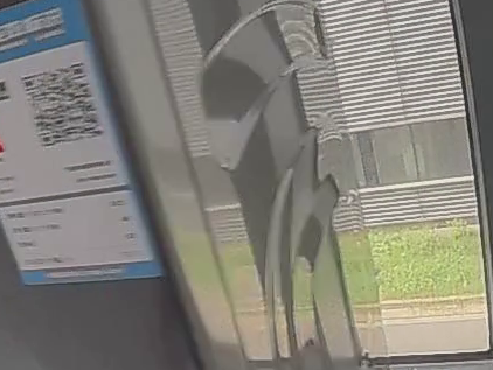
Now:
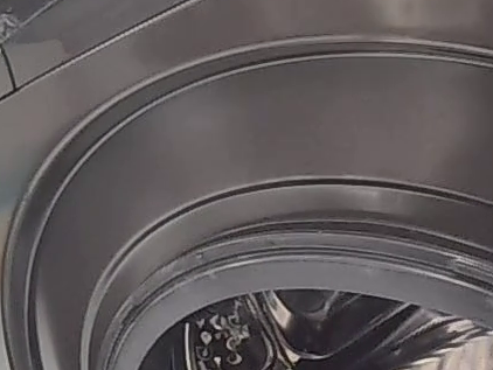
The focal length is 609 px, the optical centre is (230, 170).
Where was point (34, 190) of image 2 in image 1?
out of view
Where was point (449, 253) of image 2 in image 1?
out of view
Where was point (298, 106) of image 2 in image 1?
out of view
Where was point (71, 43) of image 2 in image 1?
out of view
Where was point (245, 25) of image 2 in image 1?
out of view
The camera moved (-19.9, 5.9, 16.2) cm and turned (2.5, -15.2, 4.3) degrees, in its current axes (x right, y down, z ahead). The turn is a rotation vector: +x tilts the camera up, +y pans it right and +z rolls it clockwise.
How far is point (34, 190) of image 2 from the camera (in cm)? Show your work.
Match in image 1: out of view, so can't triangulate
Depth by eye ≈ 28.5 cm
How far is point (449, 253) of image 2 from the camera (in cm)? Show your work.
Match in image 1: out of view, so can't triangulate
Depth by eye ≈ 19.2 cm
